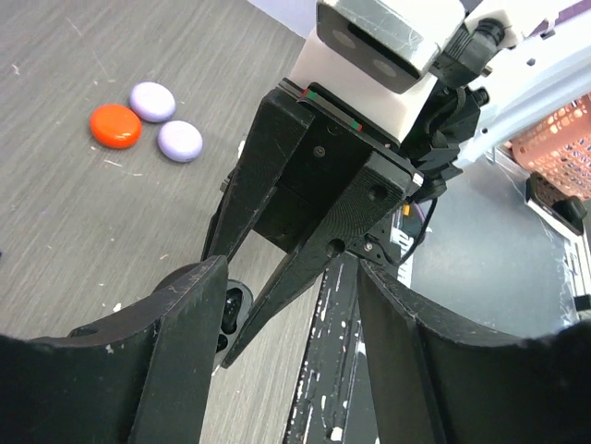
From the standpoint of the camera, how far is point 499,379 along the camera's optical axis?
0.167ft

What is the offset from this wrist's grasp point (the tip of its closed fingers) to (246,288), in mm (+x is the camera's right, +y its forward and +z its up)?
(-21, 18, -13)

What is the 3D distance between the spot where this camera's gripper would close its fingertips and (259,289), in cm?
25.5

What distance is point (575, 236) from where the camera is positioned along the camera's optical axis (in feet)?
2.438

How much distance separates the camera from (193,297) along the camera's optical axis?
10.2 cm

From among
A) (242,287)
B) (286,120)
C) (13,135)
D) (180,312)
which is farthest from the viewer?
(13,135)

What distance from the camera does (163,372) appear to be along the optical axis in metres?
0.079

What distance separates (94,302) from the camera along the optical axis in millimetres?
320

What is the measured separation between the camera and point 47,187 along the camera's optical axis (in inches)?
13.33

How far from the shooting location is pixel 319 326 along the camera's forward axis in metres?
0.410

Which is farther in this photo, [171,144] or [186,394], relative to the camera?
[171,144]

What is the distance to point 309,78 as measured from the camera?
161 mm

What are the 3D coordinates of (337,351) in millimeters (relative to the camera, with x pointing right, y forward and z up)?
(47, 407, -143)

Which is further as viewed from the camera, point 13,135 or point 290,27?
point 290,27

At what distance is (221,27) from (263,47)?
6.8 cm

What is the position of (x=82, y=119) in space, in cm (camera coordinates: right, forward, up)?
(-22.6, 37.9, 11.0)

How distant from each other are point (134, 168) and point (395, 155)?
1.034 ft

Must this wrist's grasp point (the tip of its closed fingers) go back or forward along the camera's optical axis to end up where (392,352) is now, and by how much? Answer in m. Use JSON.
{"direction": "back", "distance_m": 0.056}

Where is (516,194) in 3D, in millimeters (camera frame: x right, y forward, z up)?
(442, 719, 58)

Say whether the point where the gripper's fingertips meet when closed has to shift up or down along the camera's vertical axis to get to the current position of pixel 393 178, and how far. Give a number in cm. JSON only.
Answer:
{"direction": "up", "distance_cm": 3.6}

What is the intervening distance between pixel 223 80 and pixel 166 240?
0.246 meters

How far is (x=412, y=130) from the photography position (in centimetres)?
25.9

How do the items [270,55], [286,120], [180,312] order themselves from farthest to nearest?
[270,55] > [286,120] > [180,312]

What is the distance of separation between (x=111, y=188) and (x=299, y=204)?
0.258 m

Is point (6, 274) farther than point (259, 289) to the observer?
No

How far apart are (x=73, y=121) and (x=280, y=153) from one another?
32.4 cm

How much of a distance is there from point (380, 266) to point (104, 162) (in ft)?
1.140
